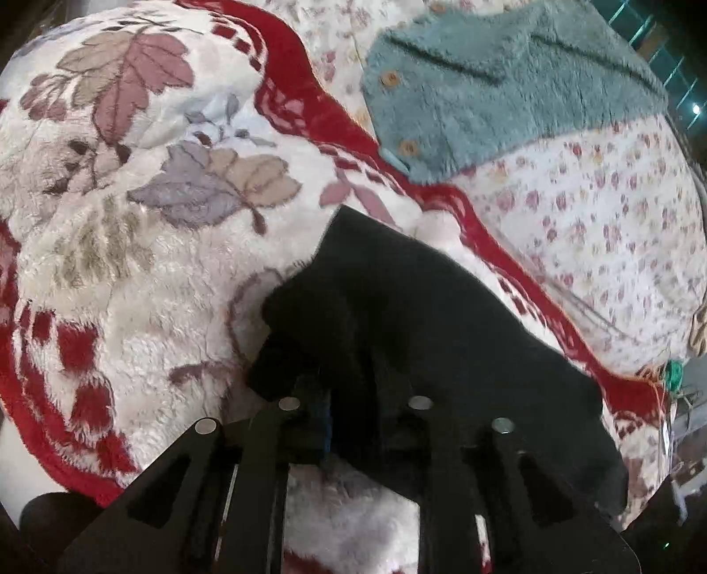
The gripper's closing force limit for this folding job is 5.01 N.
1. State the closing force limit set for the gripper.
The gripper's closing force limit is 5.01 N.
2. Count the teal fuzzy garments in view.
One
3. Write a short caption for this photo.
Gripper over clothes on a bed
4. Are the camera and the fluffy white-and-red leaf-patterned blanket @ (132, 228) more than 6.6cm apart?
Yep
5. In this picture, how far from the camera is the teal fuzzy garment @ (494, 88)?
27.8cm
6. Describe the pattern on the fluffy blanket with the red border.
It has large leaves in muted red, tan and greyish purple on a pale background.
